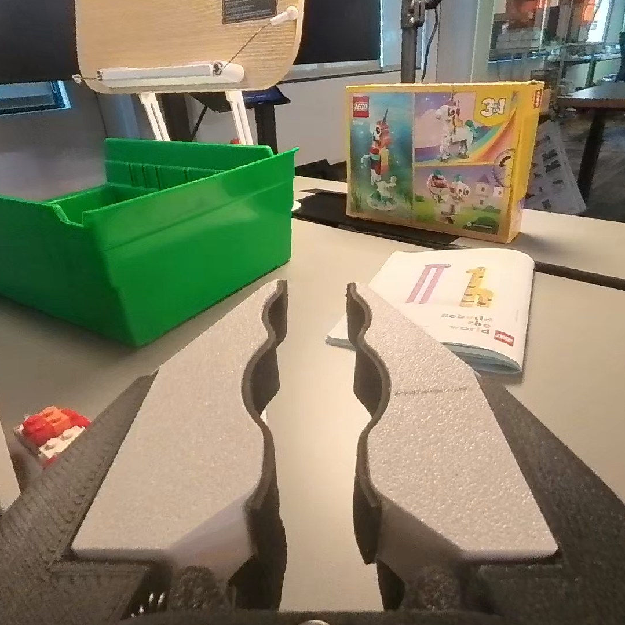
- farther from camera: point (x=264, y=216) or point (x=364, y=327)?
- Point (x=264, y=216) is the farther one.
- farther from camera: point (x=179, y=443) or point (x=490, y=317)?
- Point (x=490, y=317) is the farther one.
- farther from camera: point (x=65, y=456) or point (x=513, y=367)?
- Point (x=513, y=367) is the farther one.
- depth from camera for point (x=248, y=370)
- 0.097 meters from the camera.
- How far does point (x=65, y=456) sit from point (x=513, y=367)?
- Around 0.253 meters, point to point.
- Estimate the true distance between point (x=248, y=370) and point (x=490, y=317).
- My estimate is 0.249 meters.
